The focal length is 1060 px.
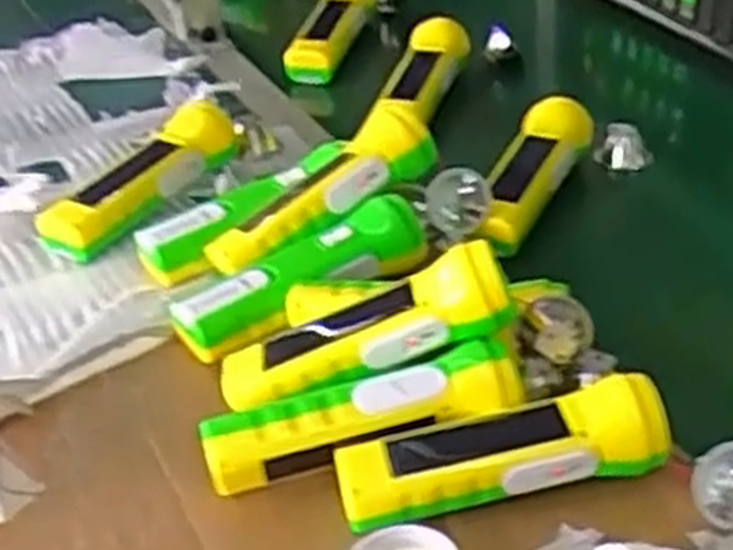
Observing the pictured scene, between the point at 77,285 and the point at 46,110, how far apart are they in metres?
0.19

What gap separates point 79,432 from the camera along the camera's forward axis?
23.47 inches

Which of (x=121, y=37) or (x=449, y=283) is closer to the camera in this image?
(x=449, y=283)

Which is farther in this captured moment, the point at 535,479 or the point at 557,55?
the point at 557,55

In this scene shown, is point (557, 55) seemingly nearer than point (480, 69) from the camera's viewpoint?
No

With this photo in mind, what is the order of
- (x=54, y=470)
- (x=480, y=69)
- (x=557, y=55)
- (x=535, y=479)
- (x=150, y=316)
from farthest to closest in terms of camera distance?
1. (x=557, y=55)
2. (x=480, y=69)
3. (x=150, y=316)
4. (x=54, y=470)
5. (x=535, y=479)

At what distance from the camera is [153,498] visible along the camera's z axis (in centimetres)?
55.3

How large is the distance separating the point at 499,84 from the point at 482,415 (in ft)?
1.48

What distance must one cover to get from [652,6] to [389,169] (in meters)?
0.38

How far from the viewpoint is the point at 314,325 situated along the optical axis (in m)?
0.59

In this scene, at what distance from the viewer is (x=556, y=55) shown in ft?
3.49

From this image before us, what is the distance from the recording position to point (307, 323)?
59.6cm

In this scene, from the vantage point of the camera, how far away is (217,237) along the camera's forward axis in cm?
66.8

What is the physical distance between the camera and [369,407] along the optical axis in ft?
1.77

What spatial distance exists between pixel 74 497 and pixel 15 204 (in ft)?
0.80

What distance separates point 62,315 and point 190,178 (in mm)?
141

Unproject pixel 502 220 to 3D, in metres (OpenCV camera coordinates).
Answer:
(0.088, -0.035, 0.685)

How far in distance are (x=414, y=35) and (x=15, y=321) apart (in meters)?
0.37

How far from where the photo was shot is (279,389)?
56.2 cm

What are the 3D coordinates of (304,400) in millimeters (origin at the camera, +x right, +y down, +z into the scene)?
(-31, 64, 541)

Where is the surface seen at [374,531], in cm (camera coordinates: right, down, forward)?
(0.4, 12.2, 50.2)

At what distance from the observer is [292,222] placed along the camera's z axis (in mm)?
654

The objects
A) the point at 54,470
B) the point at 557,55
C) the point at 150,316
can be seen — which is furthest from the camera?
the point at 557,55
